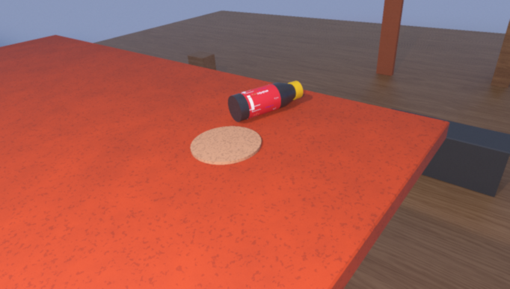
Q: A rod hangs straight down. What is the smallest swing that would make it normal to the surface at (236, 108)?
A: 89°
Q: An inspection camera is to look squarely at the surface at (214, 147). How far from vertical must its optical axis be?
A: 0°
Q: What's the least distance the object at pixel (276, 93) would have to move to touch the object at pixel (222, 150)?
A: 13 mm
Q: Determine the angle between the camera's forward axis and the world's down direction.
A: 60°
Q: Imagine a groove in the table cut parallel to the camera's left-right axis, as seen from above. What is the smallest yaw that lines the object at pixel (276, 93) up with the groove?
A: 32°
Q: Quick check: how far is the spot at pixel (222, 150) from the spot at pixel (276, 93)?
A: 144 mm
